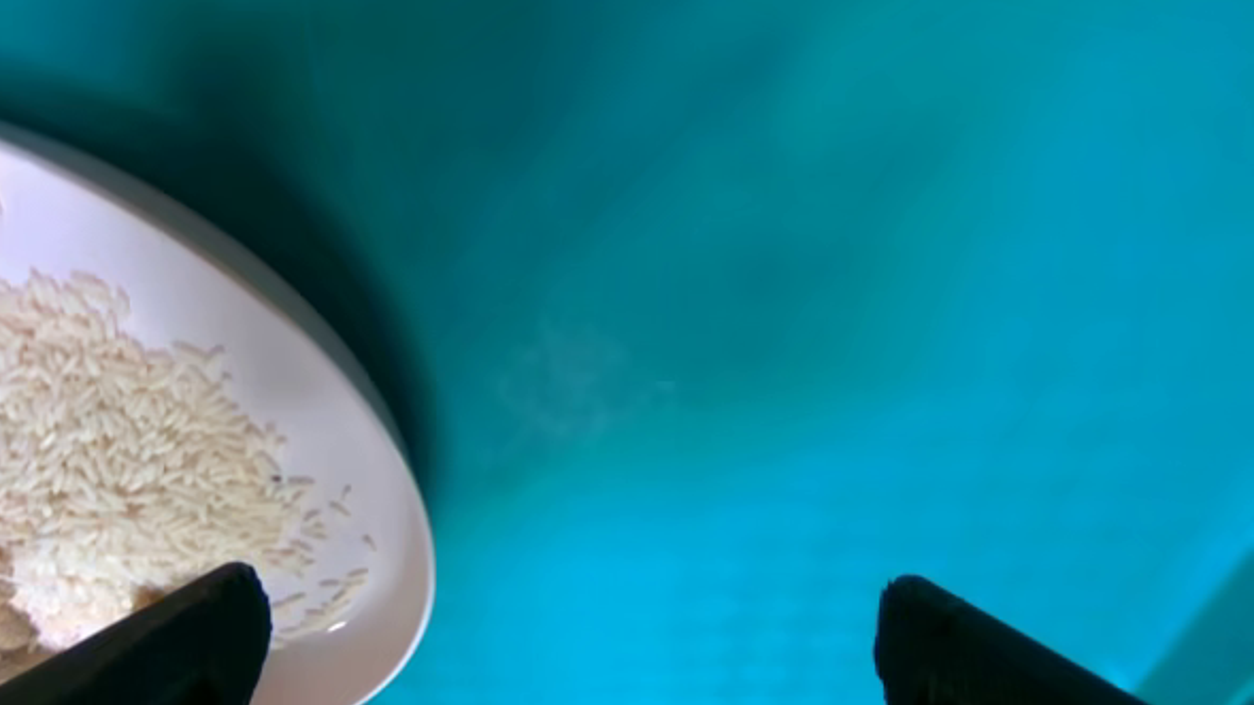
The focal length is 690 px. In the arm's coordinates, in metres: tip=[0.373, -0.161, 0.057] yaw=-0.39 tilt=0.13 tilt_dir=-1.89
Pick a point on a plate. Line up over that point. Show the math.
Plate: pixel (15, 205)
Where the gripper would land: (569, 364)
Error right in the picture ≈ -0.096 m
Error up in the picture ≈ 0.036 m
Picture right, in the arm's axes = (cos(yaw), sin(yaw)) = (cos(-0.39), sin(-0.39)) = (0.925, -0.380)
Picture up, in the arm's axes = (-sin(yaw), cos(yaw)) = (0.380, 0.925)
Move = error right × picture right + error up × picture up = -0.096 × (0.925, -0.380) + 0.036 × (0.380, 0.925) = (-0.075, 0.070) m
New position = tip + move = (0.373, -0.161) + (-0.075, 0.070) = (0.298, -0.091) m
Distance to move = √((-0.075)² + 0.070²) = 0.103 m
Lined up before moving (within 0.02 m)? 0.103 ≥ 0.02, so no
